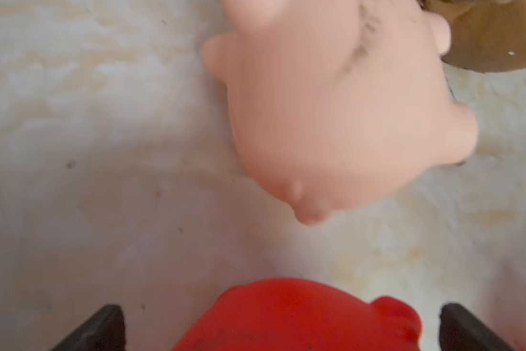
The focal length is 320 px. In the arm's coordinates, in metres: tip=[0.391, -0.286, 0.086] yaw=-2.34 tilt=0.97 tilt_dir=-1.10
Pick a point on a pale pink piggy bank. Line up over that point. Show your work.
Pale pink piggy bank: at (347, 117)
Going straight down, the gripper lands at: (214, 311)
Offset right in the image ≈ 0.022 m
Offset up in the image ≈ 0.063 m
Image right, in the arm's axes = (cos(yaw), sin(yaw)) = (cos(-2.34), sin(-2.34)) = (-0.696, -0.718)
Image up, in the arm's axes = (-sin(yaw), cos(yaw)) = (0.718, -0.696)
Move = offset right × image right + offset up × image up = 0.022 × (-0.696, -0.718) + 0.063 × (0.718, -0.696) = (0.030, -0.060) m
New position = tip + move = (0.391, -0.286) + (0.030, -0.060) = (0.421, -0.346) m
Length of the move = √(0.030² + (-0.060)²) = 0.067 m
Lined up to begin with (within 0.02 m)? 0.067 ≥ 0.02, so no
